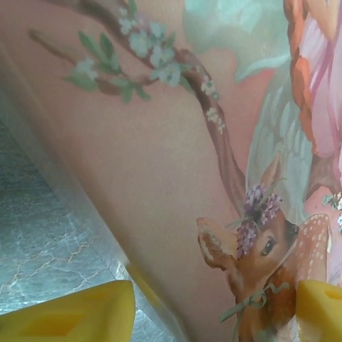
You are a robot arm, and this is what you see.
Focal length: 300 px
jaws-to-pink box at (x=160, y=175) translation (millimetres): 12 left / 45 up / 9 back
